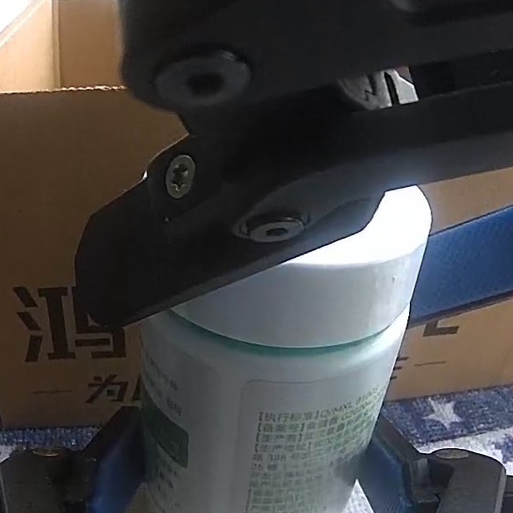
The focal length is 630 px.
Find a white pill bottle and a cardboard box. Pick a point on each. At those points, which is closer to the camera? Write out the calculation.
White pill bottle: at (265, 377), depth: about 9.8 cm
Cardboard box: at (52, 130), depth: about 16.6 cm
Comparison: 9.8 < 16.6
Closer to the camera: white pill bottle
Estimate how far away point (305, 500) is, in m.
0.12
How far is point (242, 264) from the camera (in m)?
0.08
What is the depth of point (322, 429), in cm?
10.6
